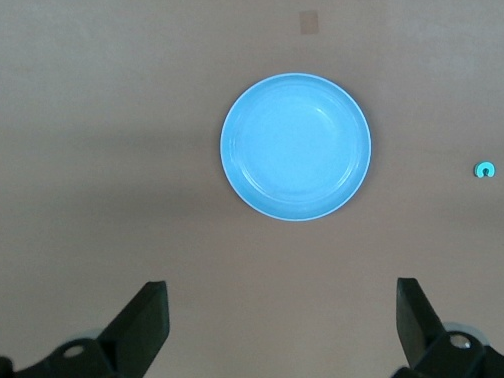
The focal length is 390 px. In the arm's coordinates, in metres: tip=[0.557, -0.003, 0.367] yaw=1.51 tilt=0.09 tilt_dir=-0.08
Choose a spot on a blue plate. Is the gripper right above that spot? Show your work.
Blue plate: at (297, 147)
Going straight down, the gripper lands at: (302, 140)
Offset right in the image ≈ -0.006 m
Offset up in the image ≈ -0.009 m
Image right, in the arm's axes = (cos(yaw), sin(yaw)) = (cos(1.51), sin(1.51)) = (0.061, 0.998)
Image up, in the arm's axes = (-sin(yaw), cos(yaw)) = (-0.998, 0.061)
Move = offset right * image right + offset up * image up = -0.006 * (0.061, 0.998) + (-0.009) * (-0.998, 0.061) = (0.009, -0.007) m
Goal = tip + move = (0.557, -0.003) + (0.009, -0.007) = (0.566, -0.010) m
Distance to move = sqrt(0.009^2 + (-0.007)^2) = 0.011 m
Lined up (within 0.02 m)? 0.011 < 0.02, so yes
